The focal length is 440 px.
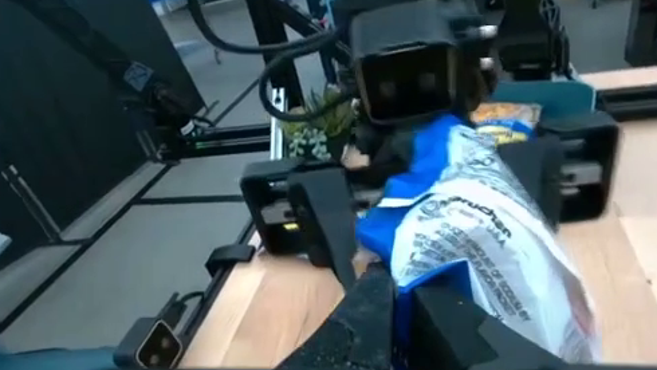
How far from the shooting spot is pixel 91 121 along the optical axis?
259.5cm

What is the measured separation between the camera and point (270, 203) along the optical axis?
232mm

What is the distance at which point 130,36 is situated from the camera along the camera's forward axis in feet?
9.531

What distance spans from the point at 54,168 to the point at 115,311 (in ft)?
3.444

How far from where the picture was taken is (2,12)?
2.162 meters

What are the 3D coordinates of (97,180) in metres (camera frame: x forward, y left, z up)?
(2.589, 1.349, 0.025)

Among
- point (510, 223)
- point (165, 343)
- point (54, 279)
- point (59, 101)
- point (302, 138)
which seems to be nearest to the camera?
point (510, 223)

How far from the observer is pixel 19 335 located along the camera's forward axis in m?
1.733

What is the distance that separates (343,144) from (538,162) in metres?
0.454

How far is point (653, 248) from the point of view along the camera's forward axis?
1.251ft

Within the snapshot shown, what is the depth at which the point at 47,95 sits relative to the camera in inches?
92.28

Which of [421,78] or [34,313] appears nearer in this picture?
[421,78]

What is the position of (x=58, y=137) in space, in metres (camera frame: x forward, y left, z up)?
(2.379, 1.440, 0.252)

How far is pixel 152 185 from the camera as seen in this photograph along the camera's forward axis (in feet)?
8.675

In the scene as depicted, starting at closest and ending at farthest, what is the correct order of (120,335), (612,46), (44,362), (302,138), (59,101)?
1. (44,362)
2. (302,138)
3. (120,335)
4. (59,101)
5. (612,46)

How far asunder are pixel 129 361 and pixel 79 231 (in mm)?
2297

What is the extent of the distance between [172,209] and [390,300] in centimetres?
240.7

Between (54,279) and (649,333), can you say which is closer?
(649,333)

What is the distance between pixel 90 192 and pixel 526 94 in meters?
2.557

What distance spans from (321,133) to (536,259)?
51.3cm

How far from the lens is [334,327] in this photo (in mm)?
69

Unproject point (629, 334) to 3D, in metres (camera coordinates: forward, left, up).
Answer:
(0.319, -0.233, -0.116)

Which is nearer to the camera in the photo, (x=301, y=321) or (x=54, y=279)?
(x=301, y=321)
